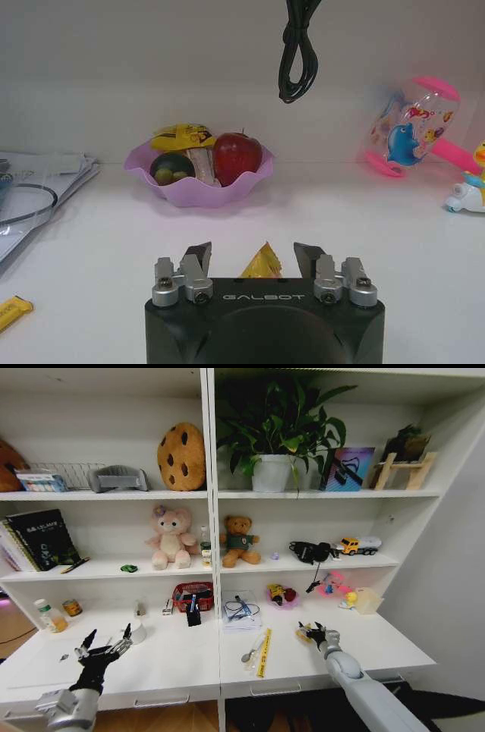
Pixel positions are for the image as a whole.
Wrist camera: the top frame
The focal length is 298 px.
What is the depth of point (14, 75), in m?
0.461
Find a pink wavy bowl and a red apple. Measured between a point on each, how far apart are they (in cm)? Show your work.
Pink wavy bowl: pixel (200, 187), depth: about 36.4 cm
Red apple: pixel (236, 155), depth: about 42.9 cm
Offset in the image plane: about 6.2 cm
Depth offset = 42.9 - 36.4 = 6.5 cm
Total distance = sqrt(offset in the image plane^2 + depth offset^2) = sqrt(6.2^2 + 6.5^2) = 9.0 cm
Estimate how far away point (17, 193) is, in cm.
36.9
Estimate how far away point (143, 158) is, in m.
0.450
